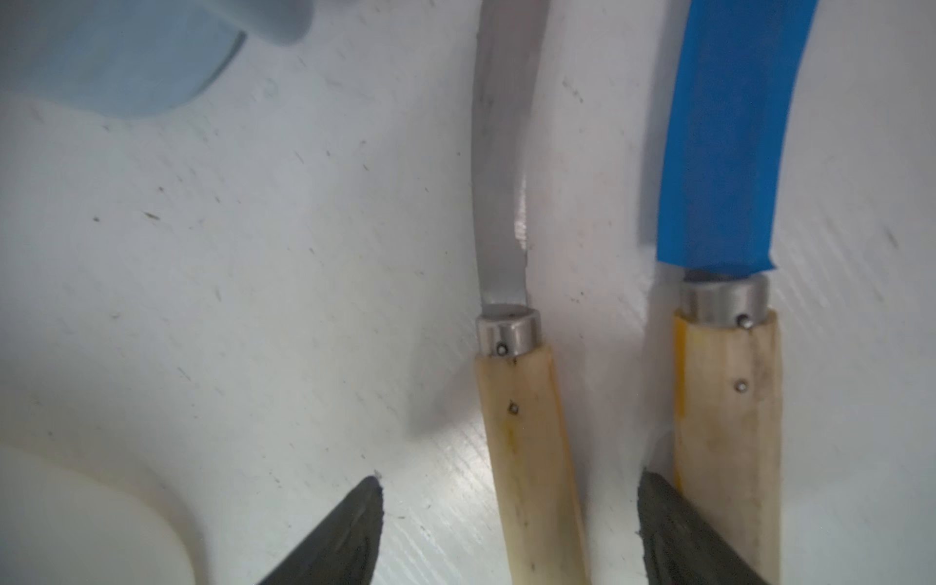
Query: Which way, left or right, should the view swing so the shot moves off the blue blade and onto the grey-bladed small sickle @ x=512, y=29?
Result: Left
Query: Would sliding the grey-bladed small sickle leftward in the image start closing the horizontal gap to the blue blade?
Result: No
